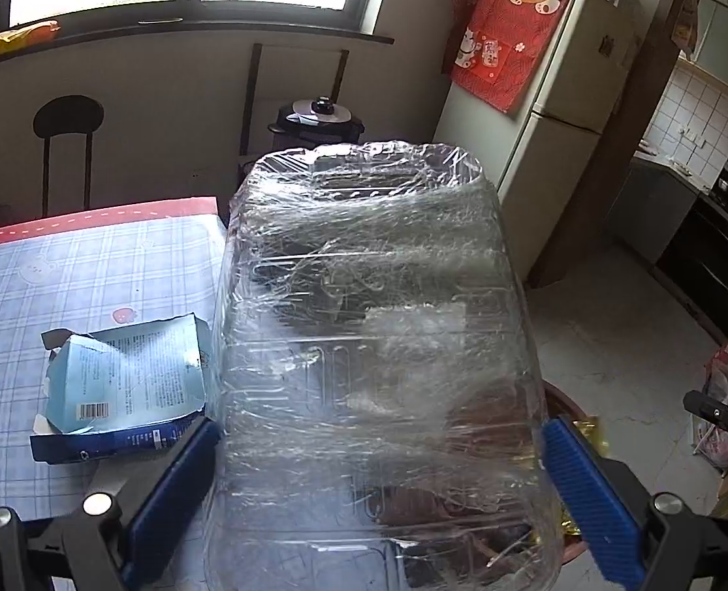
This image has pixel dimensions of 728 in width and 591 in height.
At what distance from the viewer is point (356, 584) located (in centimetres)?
8.3

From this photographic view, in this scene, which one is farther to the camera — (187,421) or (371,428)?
(187,421)

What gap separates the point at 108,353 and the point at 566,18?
4.739ft

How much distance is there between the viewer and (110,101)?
99.7 cm

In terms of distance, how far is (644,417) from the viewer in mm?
1417

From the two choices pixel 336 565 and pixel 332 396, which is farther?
pixel 332 396

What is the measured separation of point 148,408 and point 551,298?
1988 millimetres

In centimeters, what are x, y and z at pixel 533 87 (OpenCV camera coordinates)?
(56.4, -71.3, 114.5)

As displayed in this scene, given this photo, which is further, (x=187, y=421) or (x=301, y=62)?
(x=301, y=62)

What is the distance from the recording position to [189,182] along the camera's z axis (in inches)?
54.36

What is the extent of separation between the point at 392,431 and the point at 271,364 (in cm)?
3.9

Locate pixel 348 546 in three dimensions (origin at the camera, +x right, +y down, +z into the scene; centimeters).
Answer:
(-0.5, 6.3, 8.7)

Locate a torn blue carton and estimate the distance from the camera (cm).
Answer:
(123, 388), 28.2 cm

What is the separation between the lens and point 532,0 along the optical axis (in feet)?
3.343

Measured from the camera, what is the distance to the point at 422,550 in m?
0.087

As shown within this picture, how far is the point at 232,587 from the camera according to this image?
0.267ft

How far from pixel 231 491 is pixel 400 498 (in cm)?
4.5

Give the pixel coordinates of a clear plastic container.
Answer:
(377, 380)

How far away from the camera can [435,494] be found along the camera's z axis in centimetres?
9.2
